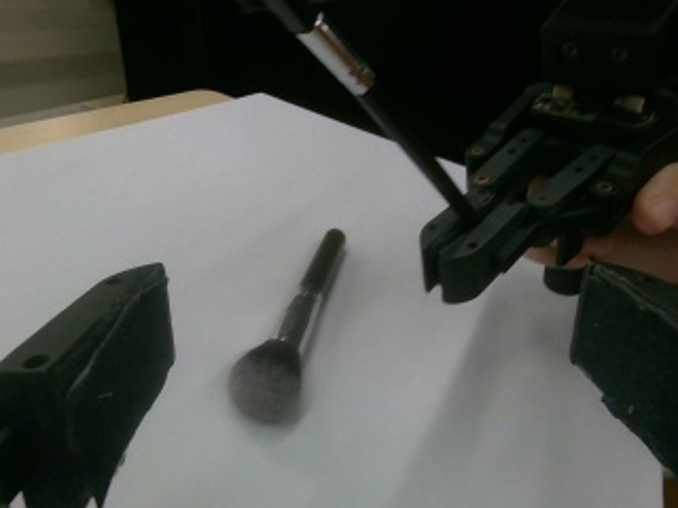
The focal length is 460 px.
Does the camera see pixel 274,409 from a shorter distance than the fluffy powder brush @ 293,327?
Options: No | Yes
Yes
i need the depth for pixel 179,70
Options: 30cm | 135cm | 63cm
135cm
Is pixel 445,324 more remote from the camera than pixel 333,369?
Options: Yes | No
Yes
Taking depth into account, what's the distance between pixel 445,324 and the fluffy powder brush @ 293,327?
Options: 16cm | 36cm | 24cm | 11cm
11cm
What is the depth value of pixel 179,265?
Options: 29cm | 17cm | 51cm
29cm
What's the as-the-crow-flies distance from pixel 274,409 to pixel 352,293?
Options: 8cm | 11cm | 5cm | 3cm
11cm
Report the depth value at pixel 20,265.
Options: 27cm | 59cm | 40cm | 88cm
27cm
